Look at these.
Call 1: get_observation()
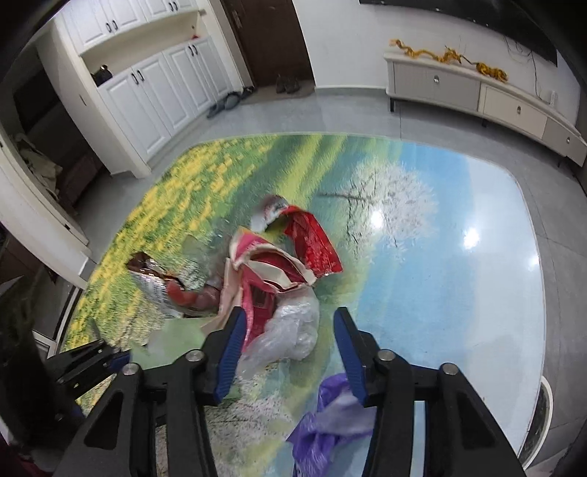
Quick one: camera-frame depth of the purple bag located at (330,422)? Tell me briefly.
About 8.4 centimeters.

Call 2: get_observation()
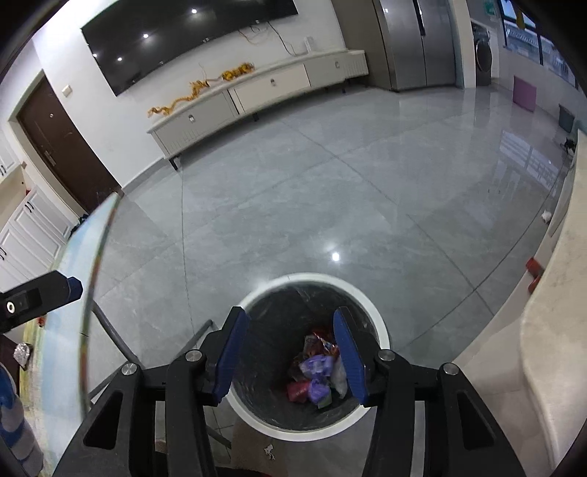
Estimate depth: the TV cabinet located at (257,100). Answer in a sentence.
The camera is 136.8 centimeters from the TV cabinet located at (257,100).

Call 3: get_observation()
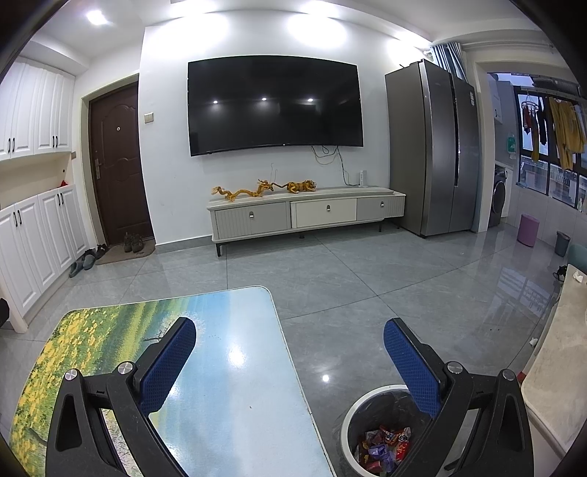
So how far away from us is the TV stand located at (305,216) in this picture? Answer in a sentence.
It's roughly 184.6 centimeters from the lens.

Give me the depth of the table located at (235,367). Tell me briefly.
Looks like 29.5 centimeters.

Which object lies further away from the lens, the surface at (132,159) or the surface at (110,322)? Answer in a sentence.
The more distant is the surface at (132,159).

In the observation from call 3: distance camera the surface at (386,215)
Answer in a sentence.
Its depth is about 204.8 centimeters.

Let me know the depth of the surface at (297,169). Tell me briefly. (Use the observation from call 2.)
Maybe 99.4 centimeters.

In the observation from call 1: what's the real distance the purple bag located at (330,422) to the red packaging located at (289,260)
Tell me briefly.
Looks like 10.2 centimeters.

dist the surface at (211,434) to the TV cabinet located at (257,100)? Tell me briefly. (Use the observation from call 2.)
Just about 184.6 centimeters.

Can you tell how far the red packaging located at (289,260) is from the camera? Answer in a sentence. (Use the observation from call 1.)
It's 14.9 centimeters away.

